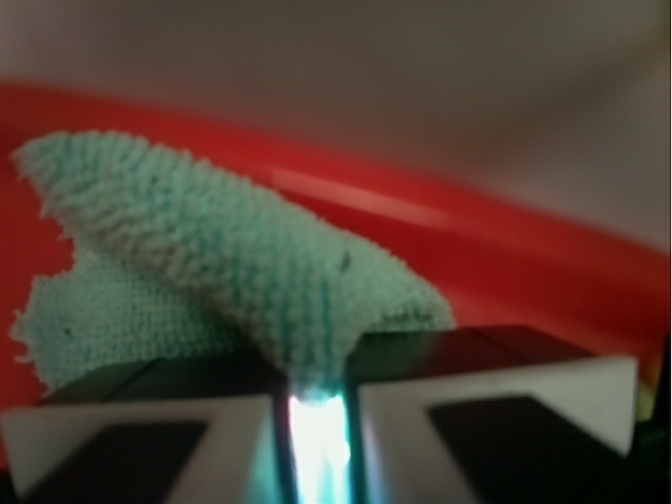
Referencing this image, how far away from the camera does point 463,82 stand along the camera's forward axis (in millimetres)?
91

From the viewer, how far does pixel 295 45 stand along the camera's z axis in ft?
0.283

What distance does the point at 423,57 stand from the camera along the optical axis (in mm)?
90

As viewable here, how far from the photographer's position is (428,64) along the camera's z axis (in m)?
0.090

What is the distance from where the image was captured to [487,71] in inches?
3.58
